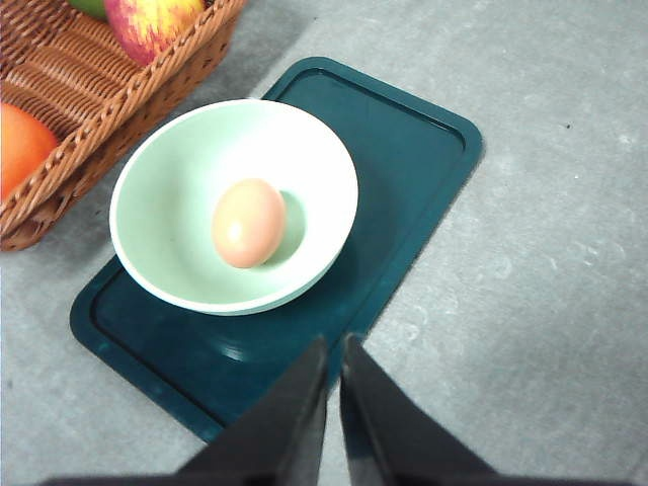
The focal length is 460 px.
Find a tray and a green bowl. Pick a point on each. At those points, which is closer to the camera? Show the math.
Tray: pixel (405, 152), depth ≈ 32.4 cm
Green bowl: pixel (173, 193), depth ≈ 28.2 cm
Comparison: 28.2 < 32.4
Closer: green bowl
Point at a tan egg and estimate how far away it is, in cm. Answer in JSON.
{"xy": [248, 224], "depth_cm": 26.1}
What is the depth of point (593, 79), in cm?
34.9
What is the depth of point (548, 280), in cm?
28.2
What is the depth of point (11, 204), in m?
0.248
